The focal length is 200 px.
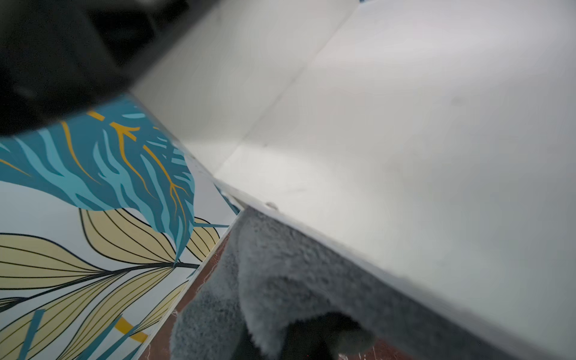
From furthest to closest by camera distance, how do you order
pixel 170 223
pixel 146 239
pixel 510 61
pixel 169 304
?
pixel 169 304
pixel 170 223
pixel 146 239
pixel 510 61

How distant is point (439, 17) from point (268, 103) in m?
0.075

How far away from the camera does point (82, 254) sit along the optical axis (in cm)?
29.9

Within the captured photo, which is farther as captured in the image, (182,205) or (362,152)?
(182,205)

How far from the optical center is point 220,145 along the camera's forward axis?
0.294 feet

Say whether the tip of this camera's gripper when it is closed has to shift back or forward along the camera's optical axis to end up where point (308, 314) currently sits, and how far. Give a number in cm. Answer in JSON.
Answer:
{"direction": "back", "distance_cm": 4.4}

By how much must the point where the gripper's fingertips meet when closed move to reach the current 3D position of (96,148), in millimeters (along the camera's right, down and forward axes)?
(-264, -89, 189)

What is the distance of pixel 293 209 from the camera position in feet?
0.200

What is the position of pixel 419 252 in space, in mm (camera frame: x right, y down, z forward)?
(28, 15, 42)

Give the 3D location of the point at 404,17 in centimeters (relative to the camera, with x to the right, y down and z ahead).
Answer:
(5.4, -6.7, 9.0)

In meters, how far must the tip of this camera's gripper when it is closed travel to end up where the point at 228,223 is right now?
0.413

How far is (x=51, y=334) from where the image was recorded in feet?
0.970

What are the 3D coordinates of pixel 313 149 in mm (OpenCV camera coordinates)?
(11, -9, 70)

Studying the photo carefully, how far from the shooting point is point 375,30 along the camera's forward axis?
0.095m

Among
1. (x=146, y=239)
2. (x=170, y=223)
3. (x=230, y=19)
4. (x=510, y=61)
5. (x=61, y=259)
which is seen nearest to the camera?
(x=510, y=61)

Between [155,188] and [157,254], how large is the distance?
0.397 ft

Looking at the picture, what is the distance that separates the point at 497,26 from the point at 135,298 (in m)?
0.521

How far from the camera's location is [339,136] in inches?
2.68

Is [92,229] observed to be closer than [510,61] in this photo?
No

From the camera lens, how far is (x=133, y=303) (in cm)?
37.0

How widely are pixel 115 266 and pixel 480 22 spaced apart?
47.5 centimetres

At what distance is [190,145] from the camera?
3.24 inches

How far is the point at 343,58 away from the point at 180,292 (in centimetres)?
50.4

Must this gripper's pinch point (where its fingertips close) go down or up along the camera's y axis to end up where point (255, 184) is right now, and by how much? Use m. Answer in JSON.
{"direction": "up", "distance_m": 0.048}

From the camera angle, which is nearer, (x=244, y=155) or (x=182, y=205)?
(x=244, y=155)

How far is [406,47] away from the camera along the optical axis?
7.8 cm

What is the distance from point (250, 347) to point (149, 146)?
0.354m
